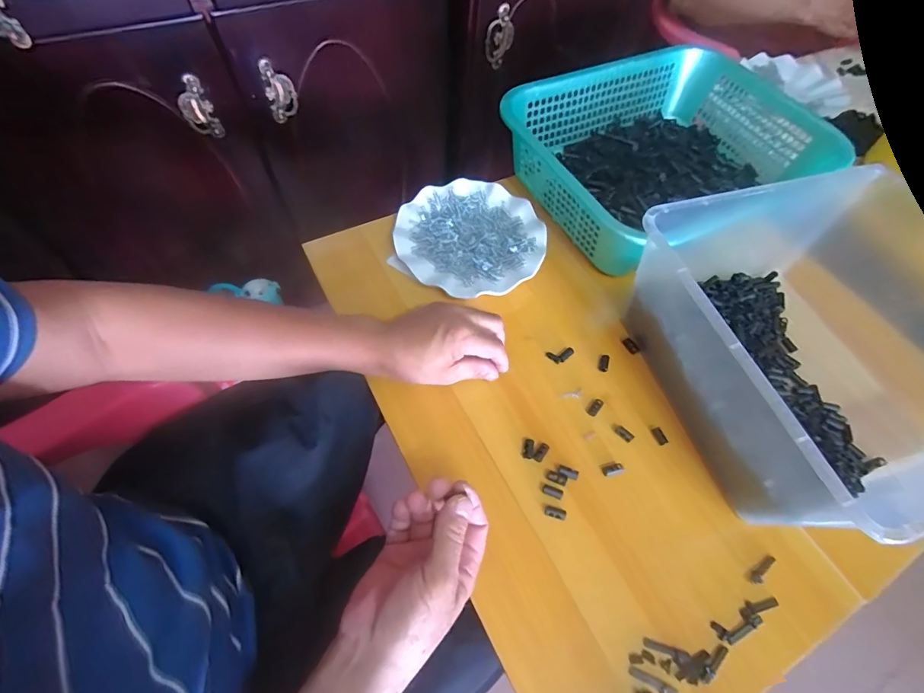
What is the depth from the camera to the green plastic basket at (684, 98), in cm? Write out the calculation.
Edge pixels: (501, 101), (855, 155)
Actual size parallel to the image plane ≈ 48.5 cm
Apparent size = √((855 − 501)² + (155 − 101)²) = 358 px
Focal length ≈ 430 px
Distance from the camera = focal length × actual size ÷ apparent size = 430 × 48.5 ÷ 358 = 58.3 cm
